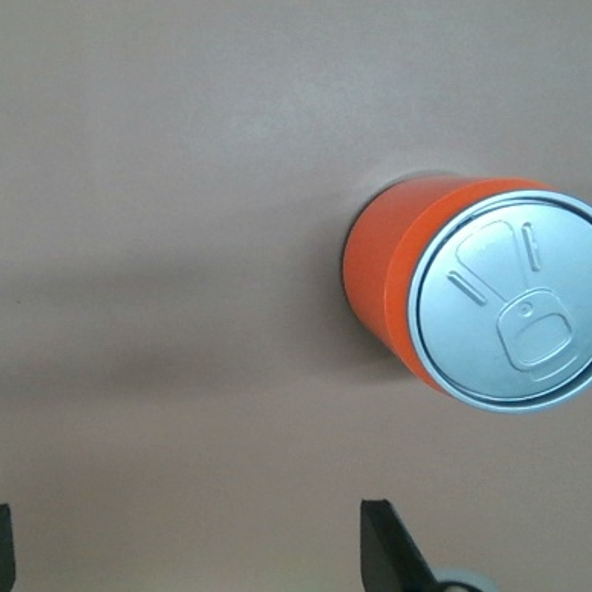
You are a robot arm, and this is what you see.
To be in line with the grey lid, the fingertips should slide 8.9 inches right.
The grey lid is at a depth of 16.6 inches.
